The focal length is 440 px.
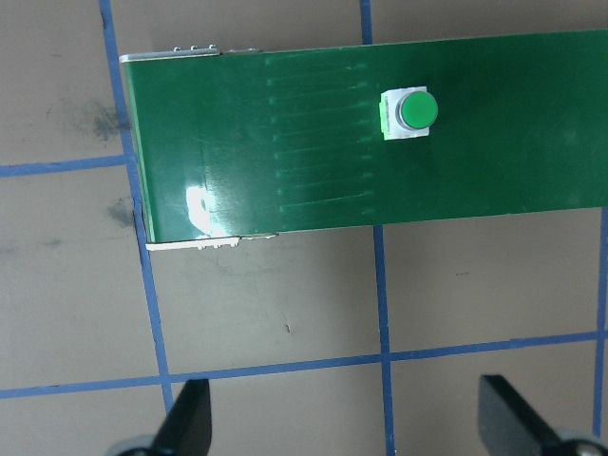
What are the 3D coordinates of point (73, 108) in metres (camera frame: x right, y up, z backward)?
(-0.236, 0.117, -0.438)

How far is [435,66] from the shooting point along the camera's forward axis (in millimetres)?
372

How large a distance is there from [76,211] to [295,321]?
10.14 inches

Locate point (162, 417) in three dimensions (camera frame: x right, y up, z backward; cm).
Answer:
(-16.6, -21.8, -49.6)

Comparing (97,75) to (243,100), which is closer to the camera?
(243,100)

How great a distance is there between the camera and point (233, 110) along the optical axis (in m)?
0.374

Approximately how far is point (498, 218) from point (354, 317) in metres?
0.185

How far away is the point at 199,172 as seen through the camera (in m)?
0.382

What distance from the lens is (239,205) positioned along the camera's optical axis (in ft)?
1.268

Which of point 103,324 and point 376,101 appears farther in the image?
point 103,324

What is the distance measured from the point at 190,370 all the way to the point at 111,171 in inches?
9.05

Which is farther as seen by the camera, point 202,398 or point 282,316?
point 282,316

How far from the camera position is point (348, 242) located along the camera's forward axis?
464mm

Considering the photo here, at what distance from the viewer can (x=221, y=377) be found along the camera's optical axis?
489mm

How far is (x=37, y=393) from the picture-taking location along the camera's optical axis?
49.0 centimetres

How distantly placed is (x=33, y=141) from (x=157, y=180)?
166mm

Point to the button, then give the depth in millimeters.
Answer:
(411,112), 348 millimeters

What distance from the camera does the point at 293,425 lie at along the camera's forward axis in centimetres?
49.9
